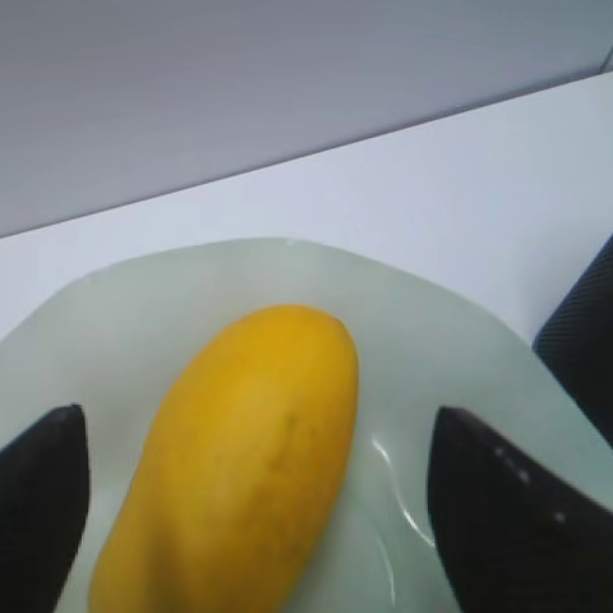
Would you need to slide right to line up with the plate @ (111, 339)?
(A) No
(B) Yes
(A)

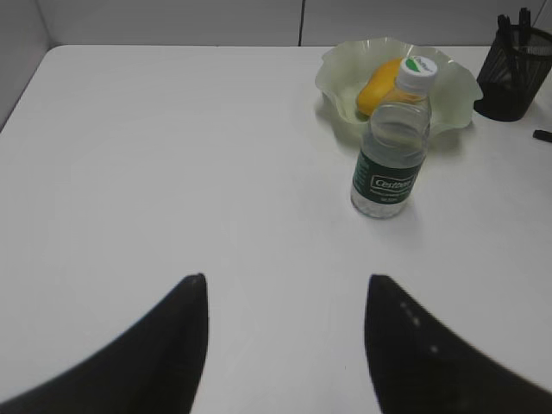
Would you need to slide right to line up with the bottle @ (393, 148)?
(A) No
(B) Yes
(B)

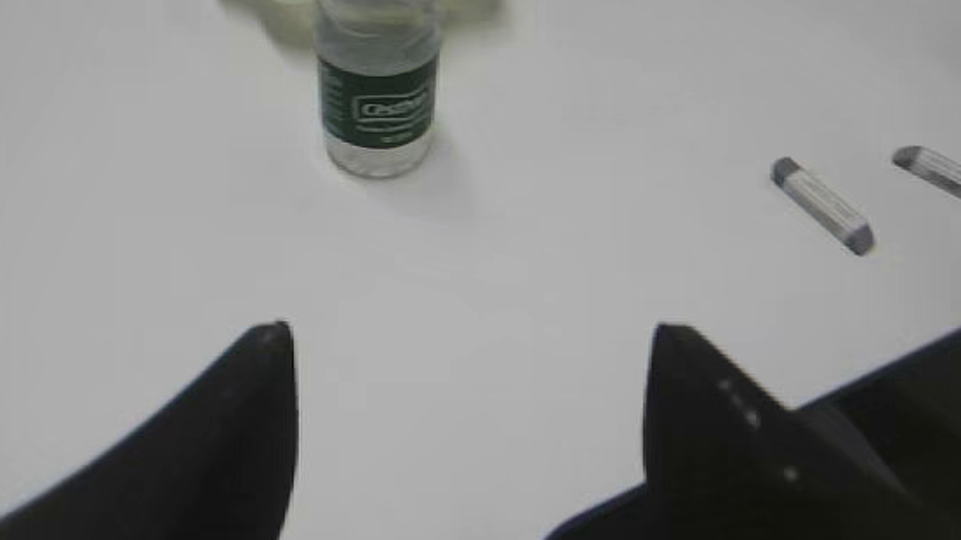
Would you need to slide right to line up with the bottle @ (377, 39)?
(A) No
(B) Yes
(A)

